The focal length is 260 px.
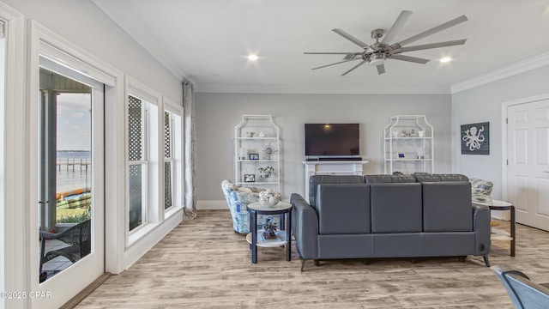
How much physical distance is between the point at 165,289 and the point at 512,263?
12.5 ft

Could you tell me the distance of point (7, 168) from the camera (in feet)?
5.18

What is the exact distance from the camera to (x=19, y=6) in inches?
65.9

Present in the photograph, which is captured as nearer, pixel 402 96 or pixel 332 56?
pixel 332 56

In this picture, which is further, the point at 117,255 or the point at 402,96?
the point at 402,96

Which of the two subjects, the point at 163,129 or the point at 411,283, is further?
the point at 163,129

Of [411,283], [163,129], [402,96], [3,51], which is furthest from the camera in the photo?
[402,96]

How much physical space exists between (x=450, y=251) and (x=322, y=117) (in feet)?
12.7

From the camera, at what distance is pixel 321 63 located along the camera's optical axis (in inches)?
175

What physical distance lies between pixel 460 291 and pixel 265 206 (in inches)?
83.1

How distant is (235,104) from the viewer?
600cm

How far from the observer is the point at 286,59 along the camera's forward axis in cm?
420

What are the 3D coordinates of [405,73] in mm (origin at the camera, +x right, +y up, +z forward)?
(2533, 1570, 5059)

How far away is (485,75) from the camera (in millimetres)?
5129

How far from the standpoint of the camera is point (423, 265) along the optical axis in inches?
117

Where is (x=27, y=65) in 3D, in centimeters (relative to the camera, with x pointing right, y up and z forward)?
(-160, 58, 169)

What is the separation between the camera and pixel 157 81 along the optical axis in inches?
153

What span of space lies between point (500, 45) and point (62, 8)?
5.14 m

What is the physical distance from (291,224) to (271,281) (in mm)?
749

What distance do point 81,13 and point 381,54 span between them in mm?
2999

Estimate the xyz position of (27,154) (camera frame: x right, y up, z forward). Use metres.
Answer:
(-1.61, 0.00, 1.71)

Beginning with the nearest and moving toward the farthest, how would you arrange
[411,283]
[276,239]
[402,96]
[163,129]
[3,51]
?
[3,51]
[411,283]
[276,239]
[163,129]
[402,96]

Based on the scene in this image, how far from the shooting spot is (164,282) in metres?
2.62
